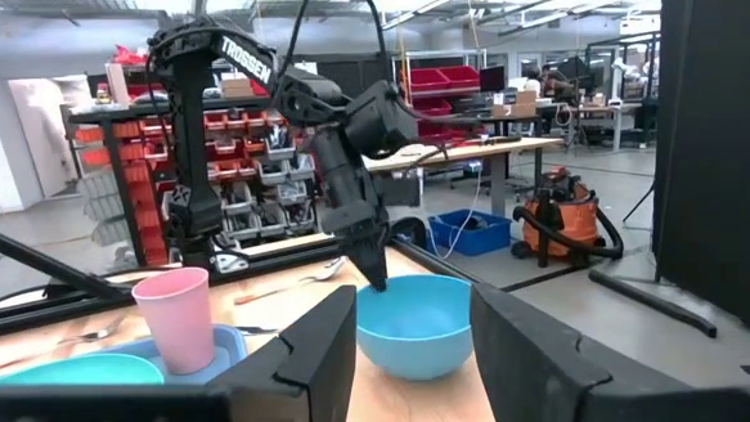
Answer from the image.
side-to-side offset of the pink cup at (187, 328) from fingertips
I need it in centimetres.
left by 21.1
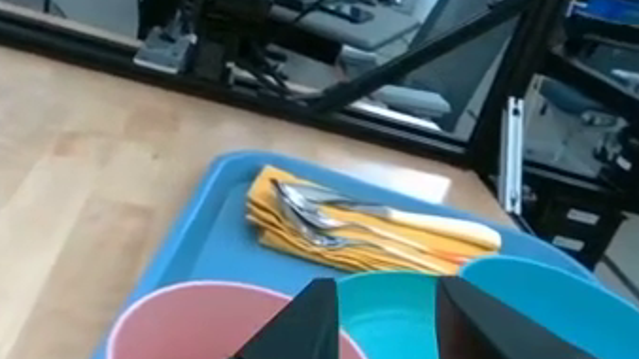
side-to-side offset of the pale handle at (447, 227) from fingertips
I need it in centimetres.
right by 9.2
